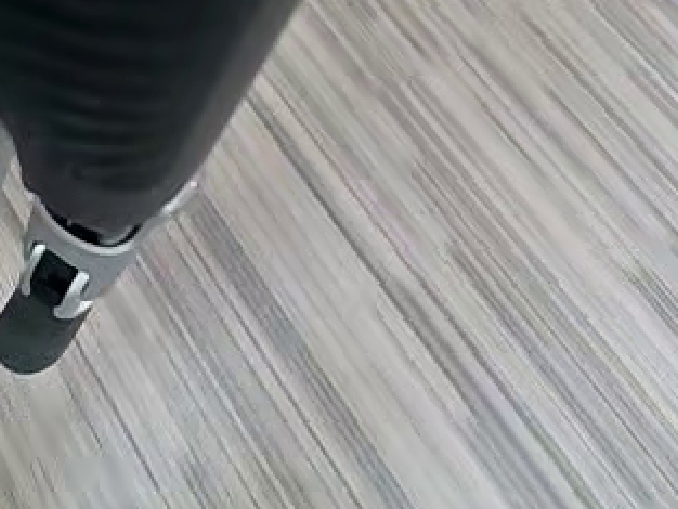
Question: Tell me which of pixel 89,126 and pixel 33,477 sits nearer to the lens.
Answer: pixel 89,126

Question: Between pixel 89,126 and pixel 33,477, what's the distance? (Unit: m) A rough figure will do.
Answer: About 0.51 meters apart.

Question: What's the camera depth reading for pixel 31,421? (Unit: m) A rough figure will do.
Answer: Looks like 0.50 meters.

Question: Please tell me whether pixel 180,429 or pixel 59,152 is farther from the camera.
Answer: Pixel 180,429 is further away.

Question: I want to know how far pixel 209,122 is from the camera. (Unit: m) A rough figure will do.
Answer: Approximately 0.07 meters.

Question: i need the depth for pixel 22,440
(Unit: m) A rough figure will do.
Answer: I'd say 0.49 meters.

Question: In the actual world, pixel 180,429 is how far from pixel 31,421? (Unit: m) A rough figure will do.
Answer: approx 0.11 meters

